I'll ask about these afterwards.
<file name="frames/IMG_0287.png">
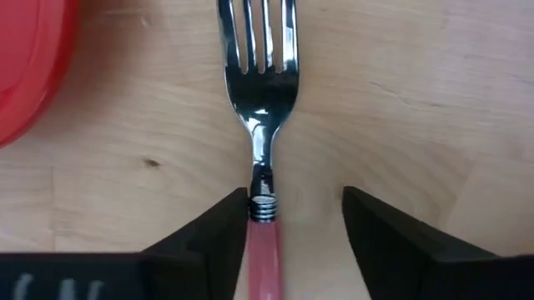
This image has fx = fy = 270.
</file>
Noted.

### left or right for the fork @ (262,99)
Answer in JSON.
{"value": "left"}

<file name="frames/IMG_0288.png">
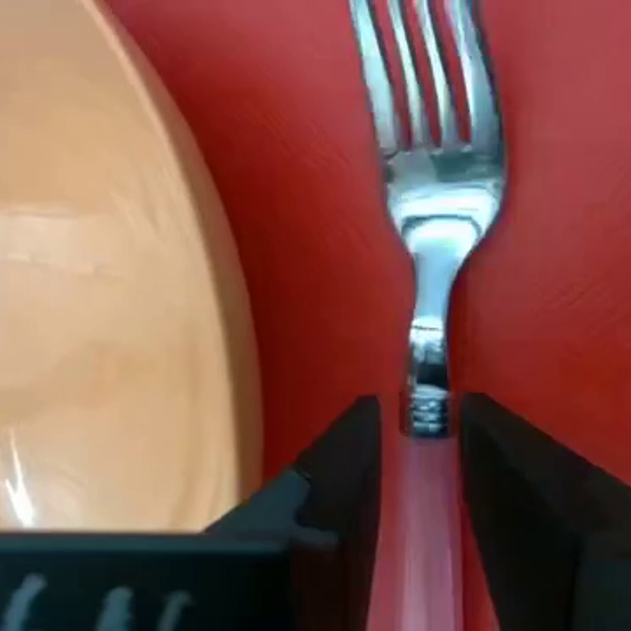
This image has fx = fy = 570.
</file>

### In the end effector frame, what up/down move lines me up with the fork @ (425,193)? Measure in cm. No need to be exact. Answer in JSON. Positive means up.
{"up_cm": 4}

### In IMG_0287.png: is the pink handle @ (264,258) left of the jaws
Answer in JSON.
{"value": true}

